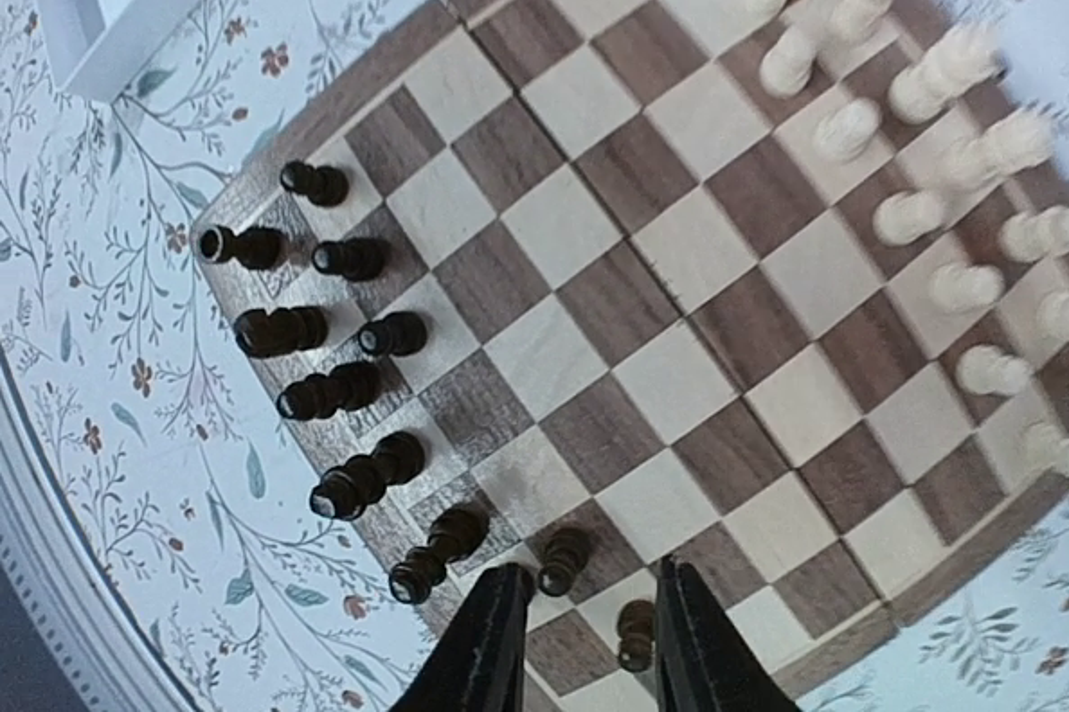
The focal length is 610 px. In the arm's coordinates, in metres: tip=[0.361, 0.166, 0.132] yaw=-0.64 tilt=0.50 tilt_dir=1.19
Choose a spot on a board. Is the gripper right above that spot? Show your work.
Board: pixel (681, 360)
Spot straight below the gripper: (626, 452)
Offset right in the picture ≈ 0.018 m
Offset up in the picture ≈ 0.030 m
Picture right, in the arm's axes = (cos(yaw), sin(yaw)) = (cos(-0.64), sin(-0.64)) = (0.802, -0.597)
Picture up, in the arm's axes = (-sin(yaw), cos(yaw)) = (0.597, 0.802)
Move = offset right × picture right + offset up × picture up = 0.018 × (0.802, -0.597) + 0.030 × (0.597, 0.802) = (0.032, 0.013) m
Goal = tip + move = (0.361, 0.166) + (0.032, 0.013) = (0.393, 0.179) m
Distance to move = √(0.032² + 0.013²) = 0.035 m
Lined up (within 0.02 m)? 0.035 ≥ 0.02, so no
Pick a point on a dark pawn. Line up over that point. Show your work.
Dark pawn: pixel (353, 486)
Spot straight below the gripper: (626, 452)
Offset right in the picture ≈ -0.072 m
Offset up in the picture ≈ -0.002 m
Picture right, in the arm's axes = (cos(yaw), sin(yaw)) = (cos(-0.64), sin(-0.64)) = (0.802, -0.597)
Picture up, in the arm's axes = (-sin(yaw), cos(yaw)) = (0.597, 0.802)
Move = offset right × picture right + offset up × picture up = -0.072 × (0.802, -0.597) + (-0.002) × (0.597, 0.802) = (-0.059, 0.041) m
Goal = tip + move = (0.361, 0.166) + (-0.059, 0.041) = (0.302, 0.207) m
Distance to move = √((-0.059)² + 0.041²) = 0.072 m
Lined up to begin with (within 0.02 m)? 0.072 ≥ 0.02, so no
